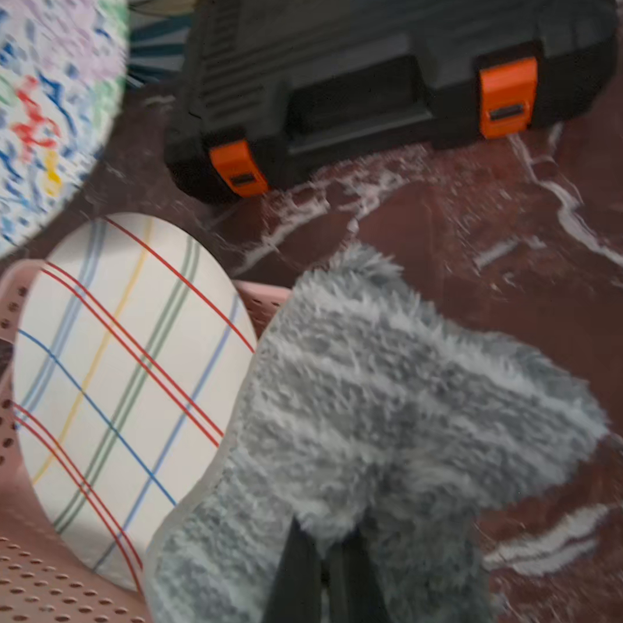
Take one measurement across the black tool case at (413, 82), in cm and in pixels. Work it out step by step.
Physical size ≈ 35.7 cm
Edges: (182, 82), (605, 82)
Size in the image = 605 - 182 = 423 px
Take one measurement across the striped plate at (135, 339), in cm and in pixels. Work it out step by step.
Physical size ≈ 25.0 cm
Edges: (55, 527), (182, 231)
Size in the image = sqrt((182 - 55)^2 + (527 - 231)^2) = 322 px
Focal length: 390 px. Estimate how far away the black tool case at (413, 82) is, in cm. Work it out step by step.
Distance from the camera = focal length * physical size / size in the image = 390 * 35.7 / 423 = 32.9 cm
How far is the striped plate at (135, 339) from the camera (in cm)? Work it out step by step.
Distance from the camera = focal length * physical size / size in the image = 390 * 25.0 / 322 = 30.3 cm
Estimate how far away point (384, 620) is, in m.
0.062
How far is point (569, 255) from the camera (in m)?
0.278
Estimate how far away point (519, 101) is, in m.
0.290
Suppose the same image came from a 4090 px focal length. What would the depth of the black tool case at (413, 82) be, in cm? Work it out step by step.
Distance from the camera = focal length * physical size / size in the image = 4090 * 35.7 / 423 = 345.2 cm
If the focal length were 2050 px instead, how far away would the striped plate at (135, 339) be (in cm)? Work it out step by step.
Distance from the camera = focal length * physical size / size in the image = 2050 * 25.0 / 322 = 159.2 cm
